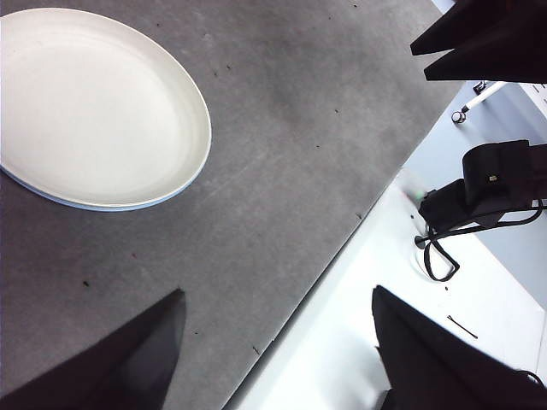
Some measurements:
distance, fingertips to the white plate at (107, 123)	311 mm
